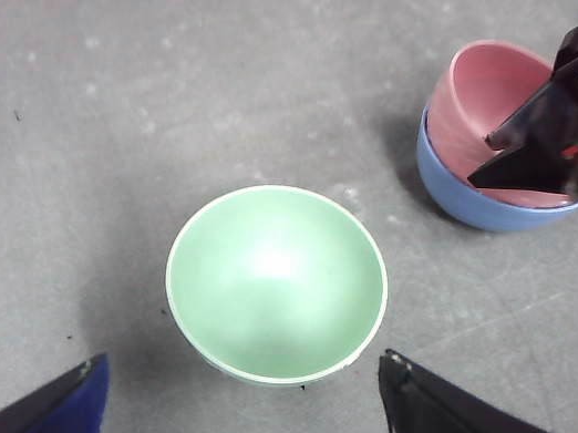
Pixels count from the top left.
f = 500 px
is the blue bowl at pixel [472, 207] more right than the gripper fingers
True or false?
True.
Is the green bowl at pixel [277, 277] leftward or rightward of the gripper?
Right.
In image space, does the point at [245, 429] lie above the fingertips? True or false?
False.
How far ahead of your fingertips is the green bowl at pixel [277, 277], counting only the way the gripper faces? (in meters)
0.27 m.
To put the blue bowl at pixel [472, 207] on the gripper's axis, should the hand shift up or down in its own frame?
Down.
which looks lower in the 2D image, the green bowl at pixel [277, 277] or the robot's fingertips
The robot's fingertips.
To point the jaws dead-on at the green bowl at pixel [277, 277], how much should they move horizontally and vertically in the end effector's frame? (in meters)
Right 0.03 m, down 0.08 m.
